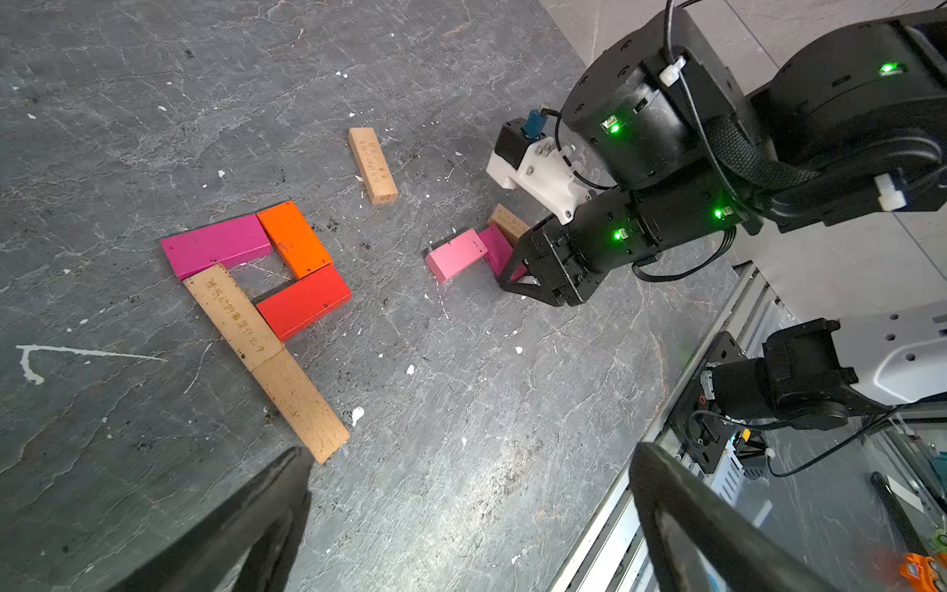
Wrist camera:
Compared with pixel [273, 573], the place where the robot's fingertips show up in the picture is higher.
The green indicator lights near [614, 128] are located 176mm from the end effector's fingertips.
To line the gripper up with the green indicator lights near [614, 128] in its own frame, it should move 79mm to the right and 77mm up.
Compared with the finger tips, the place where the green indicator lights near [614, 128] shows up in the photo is higher.
